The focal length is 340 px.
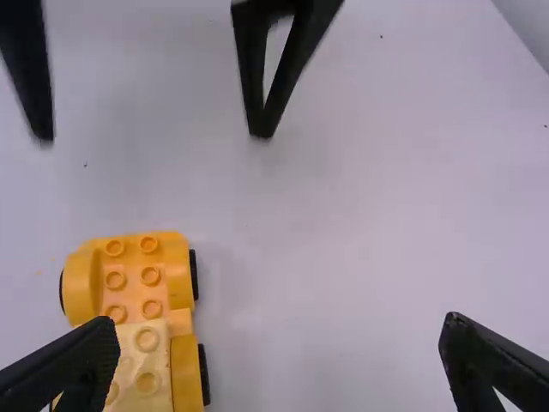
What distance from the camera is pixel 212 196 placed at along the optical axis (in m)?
0.212

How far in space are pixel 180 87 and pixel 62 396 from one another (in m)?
0.217

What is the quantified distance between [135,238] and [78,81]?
0.142 m

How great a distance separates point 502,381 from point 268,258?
14.0 centimetres

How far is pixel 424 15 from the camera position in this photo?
14.10 inches

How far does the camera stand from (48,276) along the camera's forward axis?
17.4 cm

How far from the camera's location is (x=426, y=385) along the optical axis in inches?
7.20

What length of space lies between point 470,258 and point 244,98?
18.1cm

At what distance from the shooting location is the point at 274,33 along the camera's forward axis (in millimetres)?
296

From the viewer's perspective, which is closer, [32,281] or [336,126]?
[32,281]

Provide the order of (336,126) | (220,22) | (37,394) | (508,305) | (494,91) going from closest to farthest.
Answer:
1. (37,394)
2. (508,305)
3. (336,126)
4. (220,22)
5. (494,91)

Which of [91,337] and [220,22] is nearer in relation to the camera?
[91,337]

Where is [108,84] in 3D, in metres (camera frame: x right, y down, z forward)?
(-0.119, -0.089, 0.238)

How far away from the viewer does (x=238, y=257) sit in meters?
0.197

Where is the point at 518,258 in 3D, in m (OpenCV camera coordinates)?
(0.170, 0.034, 0.234)

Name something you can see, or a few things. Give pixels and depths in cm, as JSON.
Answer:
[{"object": "car", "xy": [141, 275], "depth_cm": 15.8}]

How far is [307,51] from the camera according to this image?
15.2 cm

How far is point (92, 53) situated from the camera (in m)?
0.248
